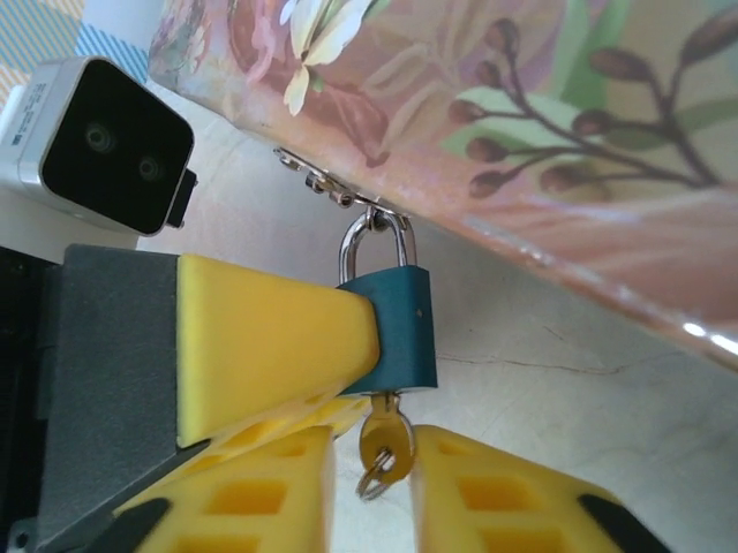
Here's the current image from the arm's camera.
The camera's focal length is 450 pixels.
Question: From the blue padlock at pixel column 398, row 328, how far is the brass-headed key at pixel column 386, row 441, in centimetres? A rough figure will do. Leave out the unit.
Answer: 2

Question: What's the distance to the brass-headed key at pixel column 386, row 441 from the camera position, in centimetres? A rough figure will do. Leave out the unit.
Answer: 9

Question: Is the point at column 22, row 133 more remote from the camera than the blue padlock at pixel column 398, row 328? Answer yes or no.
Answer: Yes

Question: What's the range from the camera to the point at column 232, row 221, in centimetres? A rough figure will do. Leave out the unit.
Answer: 30

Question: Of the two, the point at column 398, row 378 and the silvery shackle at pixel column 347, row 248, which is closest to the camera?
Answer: point at column 398, row 378

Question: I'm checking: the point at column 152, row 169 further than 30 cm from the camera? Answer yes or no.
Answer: No

